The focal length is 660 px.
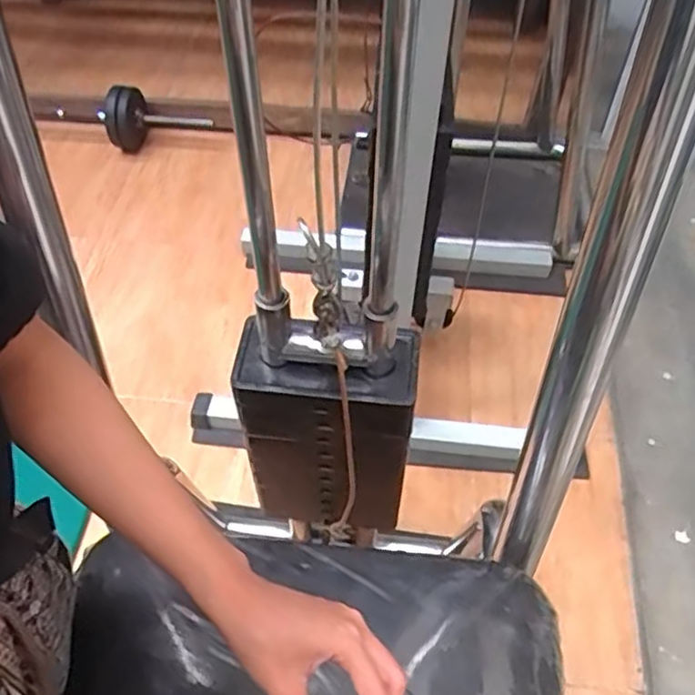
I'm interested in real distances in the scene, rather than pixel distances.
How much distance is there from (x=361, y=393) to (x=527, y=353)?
90.7 cm

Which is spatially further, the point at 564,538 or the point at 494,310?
the point at 494,310

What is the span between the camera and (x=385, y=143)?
55.6 centimetres

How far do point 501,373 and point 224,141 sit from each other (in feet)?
3.394

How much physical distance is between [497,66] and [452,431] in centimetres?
144.5

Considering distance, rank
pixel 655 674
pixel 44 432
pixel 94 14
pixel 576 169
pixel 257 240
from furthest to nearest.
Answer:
pixel 94 14
pixel 576 169
pixel 655 674
pixel 257 240
pixel 44 432

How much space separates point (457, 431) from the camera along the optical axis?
4.382 ft

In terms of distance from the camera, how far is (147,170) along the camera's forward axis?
1932 millimetres

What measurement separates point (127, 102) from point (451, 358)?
3.950 feet

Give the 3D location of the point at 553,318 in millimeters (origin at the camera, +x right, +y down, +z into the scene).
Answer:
(487, -68, 1571)

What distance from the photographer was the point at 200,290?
1.656 metres

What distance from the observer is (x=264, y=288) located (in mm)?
694

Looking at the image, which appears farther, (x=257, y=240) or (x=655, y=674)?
(x=655, y=674)

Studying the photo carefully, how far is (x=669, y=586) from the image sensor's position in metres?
1.153

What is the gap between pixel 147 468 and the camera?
41.3 centimetres

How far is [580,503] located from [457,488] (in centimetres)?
24.3

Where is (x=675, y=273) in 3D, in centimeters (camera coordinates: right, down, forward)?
(74.3, -16.8, 150.4)

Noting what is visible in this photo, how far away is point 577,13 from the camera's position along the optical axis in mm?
1679

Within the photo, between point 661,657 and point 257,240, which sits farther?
point 661,657

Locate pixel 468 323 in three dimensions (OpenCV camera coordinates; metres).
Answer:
(0.293, -0.058, 1.603)

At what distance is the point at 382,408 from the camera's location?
0.752 m

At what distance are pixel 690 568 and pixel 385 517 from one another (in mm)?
615

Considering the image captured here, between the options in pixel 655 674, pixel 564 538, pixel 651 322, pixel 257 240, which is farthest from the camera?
pixel 651 322
